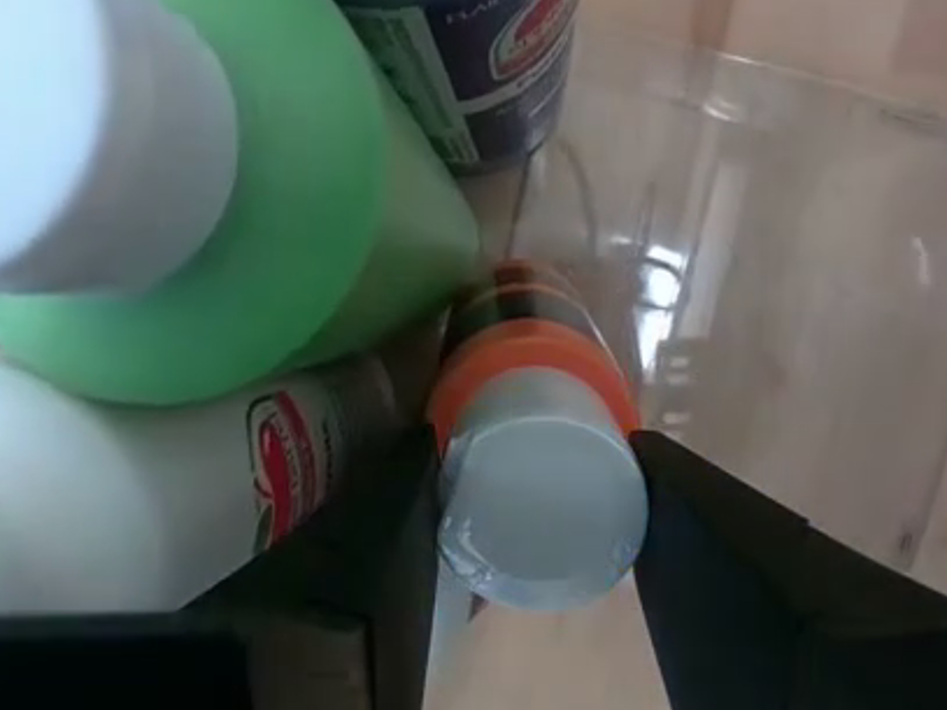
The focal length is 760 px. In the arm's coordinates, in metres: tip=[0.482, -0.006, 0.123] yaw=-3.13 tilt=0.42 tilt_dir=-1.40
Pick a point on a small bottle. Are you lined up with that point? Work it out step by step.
Small bottle: pixel (531, 401)
Spot straight below the gripper: (532, 459)
Gap right in the image ≈ 0.000 m
Gap up in the image ≈ 0.009 m
Image right, in the arm's axes = (cos(yaw), sin(yaw)) = (cos(-3.13), sin(-3.13)) = (-1.000, -0.012)
Image up, in the arm's axes = (-sin(yaw), cos(yaw)) = (0.012, -1.000)
Move = gap right * image right + gap up * image up = 0.000 * (-1.000, -0.012) + 0.009 * (0.012, -1.000) = (0.000, -0.009) m
Goal = tip + move = (0.482, -0.006) + (0.000, -0.009) = (0.482, -0.015) m
Distance to move = sqrt(0.000^2 + (-0.009)^2) = 0.009 m
Lined up (within 0.02 m)? 0.009 < 0.02, so yes
